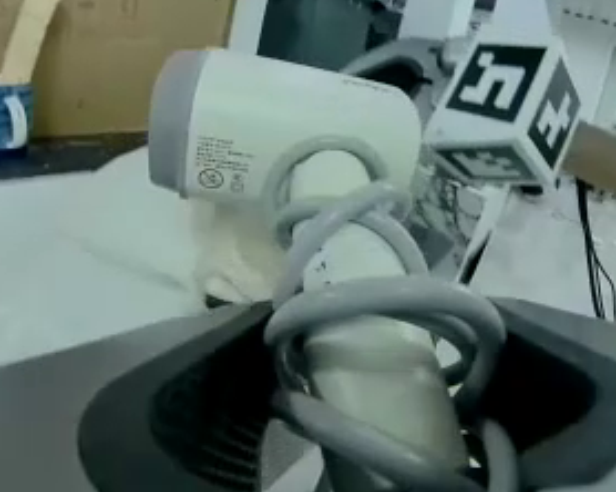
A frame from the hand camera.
Estimate the camera's range to the spot at pixel x=470, y=5. Use a full sentence. In this image, the depth of the spot at pixel x=470, y=5 is roughly 1.10 m.
Report the depth value at the spot at pixel x=444, y=9. Use a full sentence. The z-distance from the camera to the spot at pixel x=444, y=9 is 1.05 m.
Compute the depth of the spot at pixel x=329, y=32 in camera coordinates. Use a full sentence. The camera's distance to the spot at pixel x=329, y=32 comes out to 0.99 m.
The spot at pixel x=213, y=138 from the spot at pixel x=444, y=9, distance? Use a full sentence. The distance of the spot at pixel x=213, y=138 from the spot at pixel x=444, y=9 is about 1.41 m.
Is the spot at pixel x=65, y=32 more distant from the camera than 0.8 m? Reply YES or NO. NO
camera to the spot at pixel x=140, y=260 distance pls
Use a full sentence. The spot at pixel x=140, y=260 has a depth from the camera of 0.29 m.
